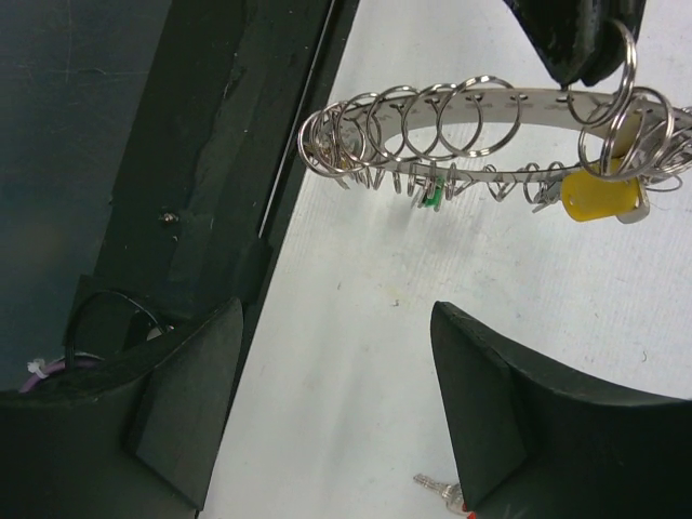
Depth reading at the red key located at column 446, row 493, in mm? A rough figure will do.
350
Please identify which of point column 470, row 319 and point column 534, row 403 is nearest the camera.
point column 534, row 403
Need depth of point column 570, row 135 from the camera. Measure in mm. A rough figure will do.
355
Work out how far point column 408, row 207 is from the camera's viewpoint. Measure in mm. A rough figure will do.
359
